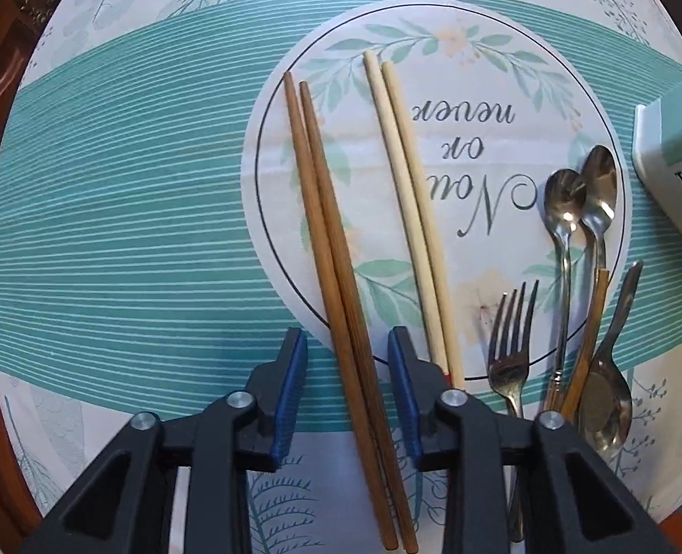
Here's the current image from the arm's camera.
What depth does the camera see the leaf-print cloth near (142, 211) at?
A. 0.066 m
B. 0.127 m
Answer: B
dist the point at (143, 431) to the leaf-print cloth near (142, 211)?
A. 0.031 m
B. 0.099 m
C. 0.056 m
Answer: B
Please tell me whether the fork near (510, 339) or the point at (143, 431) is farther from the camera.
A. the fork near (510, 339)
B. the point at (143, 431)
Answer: A
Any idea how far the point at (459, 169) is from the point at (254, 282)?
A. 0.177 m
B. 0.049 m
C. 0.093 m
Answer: C
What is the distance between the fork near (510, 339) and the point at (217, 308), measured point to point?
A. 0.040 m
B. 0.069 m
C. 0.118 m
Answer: C
